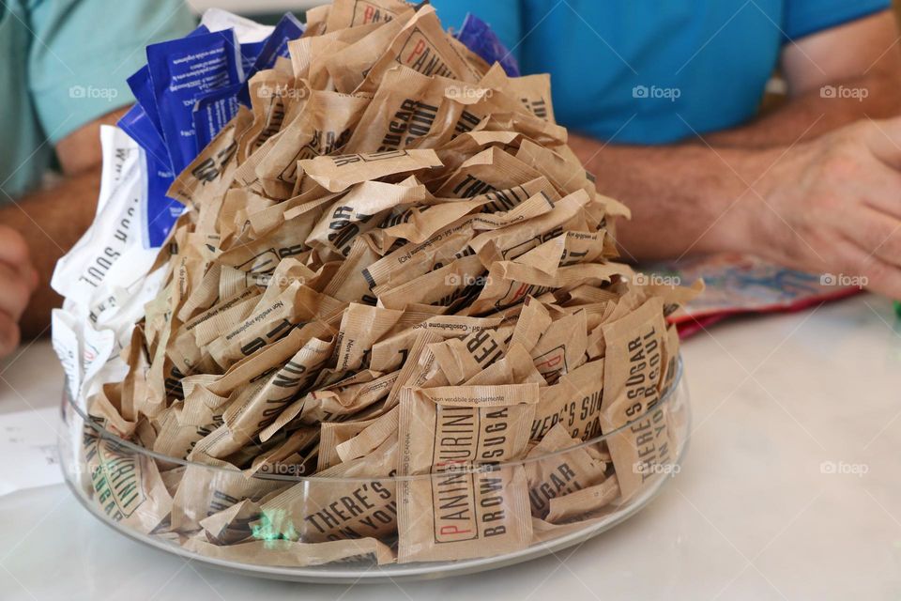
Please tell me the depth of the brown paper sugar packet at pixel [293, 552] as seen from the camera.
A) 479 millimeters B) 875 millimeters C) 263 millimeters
A
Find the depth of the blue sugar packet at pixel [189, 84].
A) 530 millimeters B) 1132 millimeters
A
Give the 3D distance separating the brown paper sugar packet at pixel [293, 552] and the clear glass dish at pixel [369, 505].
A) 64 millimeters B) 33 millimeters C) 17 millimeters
B
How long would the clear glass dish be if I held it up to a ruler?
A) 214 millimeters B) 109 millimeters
A
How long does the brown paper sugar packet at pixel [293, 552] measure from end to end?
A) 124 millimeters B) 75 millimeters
B
